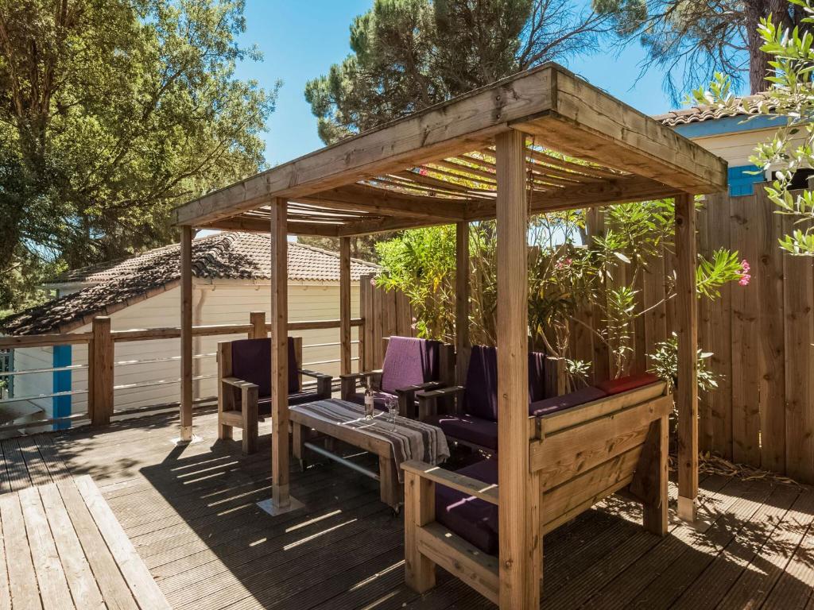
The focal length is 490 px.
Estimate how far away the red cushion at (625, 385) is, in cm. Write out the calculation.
Edges: (601, 390), (656, 375)
Physical span ≈ 29.6 cm
Apparent span = √((656 - 601)² + (390 - 375)²) = 57 px
Distance = focal length · physical span / apparent span = 490 · 29.6 / 57 = 254.5 cm
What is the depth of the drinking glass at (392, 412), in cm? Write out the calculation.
Edges: (391, 394), (392, 430)
Physical span ≈ 25.1 cm
Apparent span = √((392 - 391)² + (430 - 394)²) = 36 px
Distance = focal length · physical span / apparent span = 490 · 25.1 / 36 = 341.6 cm
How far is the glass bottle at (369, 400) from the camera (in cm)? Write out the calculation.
Edges: (369, 377), (369, 418)
Physical span ≈ 30.4 cm
Apparent span = 418 - 377 = 41 px
Distance = focal length · physical span / apparent span = 490 · 30.4 / 41 = 363.3 cm
